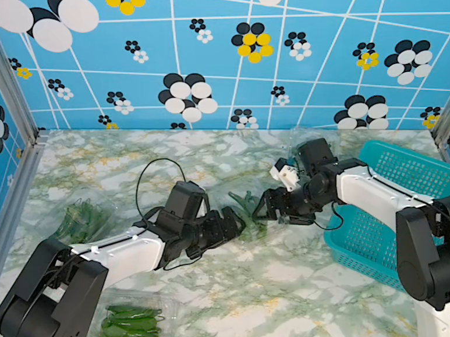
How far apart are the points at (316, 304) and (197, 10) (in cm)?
70.8
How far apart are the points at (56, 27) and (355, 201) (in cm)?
77.7
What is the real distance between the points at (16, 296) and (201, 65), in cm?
76.1
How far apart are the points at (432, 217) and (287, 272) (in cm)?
41.5
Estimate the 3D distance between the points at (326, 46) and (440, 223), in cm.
58.8
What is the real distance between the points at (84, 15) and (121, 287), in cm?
62.3
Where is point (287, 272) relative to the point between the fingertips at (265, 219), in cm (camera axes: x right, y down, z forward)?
4.5, 11.7, -3.2
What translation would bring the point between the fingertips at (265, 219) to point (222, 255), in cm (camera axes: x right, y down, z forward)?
-10.0, 8.4, -0.5
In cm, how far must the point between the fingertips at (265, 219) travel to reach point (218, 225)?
19.4
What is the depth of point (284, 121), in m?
1.24
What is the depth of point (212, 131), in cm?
123.4
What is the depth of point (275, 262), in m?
0.97
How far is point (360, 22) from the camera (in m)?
1.00
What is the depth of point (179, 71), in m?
1.12
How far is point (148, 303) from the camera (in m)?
0.92
